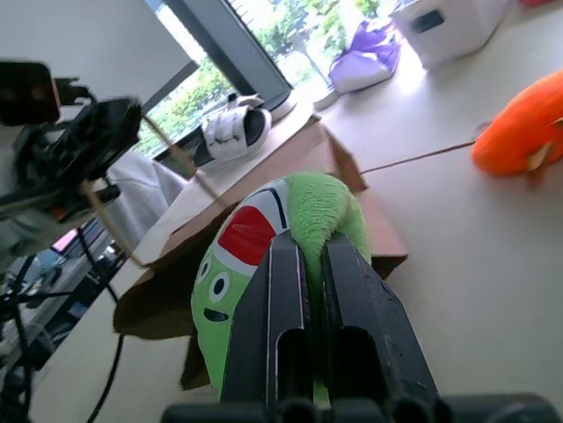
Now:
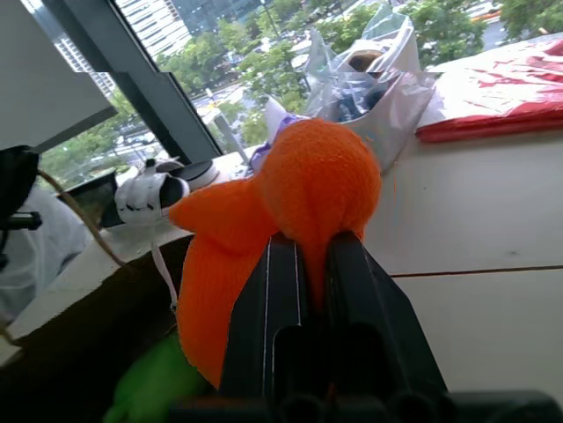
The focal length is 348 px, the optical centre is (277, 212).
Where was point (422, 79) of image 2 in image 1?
out of view
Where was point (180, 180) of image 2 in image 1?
[262, 110]
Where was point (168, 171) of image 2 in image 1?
[249, 104]
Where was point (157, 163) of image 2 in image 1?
[239, 98]
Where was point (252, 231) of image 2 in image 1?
moved
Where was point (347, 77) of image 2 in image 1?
out of view
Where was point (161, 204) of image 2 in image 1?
[246, 135]
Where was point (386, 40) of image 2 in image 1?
out of view
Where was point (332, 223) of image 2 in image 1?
moved
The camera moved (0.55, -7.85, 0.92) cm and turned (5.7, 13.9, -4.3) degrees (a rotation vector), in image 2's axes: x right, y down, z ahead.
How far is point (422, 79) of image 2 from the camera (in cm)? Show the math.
Match in image 1: out of view, so can't triangulate
Depth by eye ≈ 50.8 cm
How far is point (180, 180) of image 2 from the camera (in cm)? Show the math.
Match in image 1: (262, 110)
Lens distortion: small
With the camera's turn undone = (262, 110) rotated by (-5.7, -13.9, 4.3) degrees = (183, 140)
Disparity in y = 140 - 180 = -40 px
Pixels from centre = 140 - 212 = -72 px
Depth = (focal length * move down - pixels from centre * move ahead) / disparity = (348 * (-7.85) - (-72) * 0.92) / (-40) = (-2731.8 - (-66.24)) / (-40) = -2665.56 / (-40) = 66.6 cm
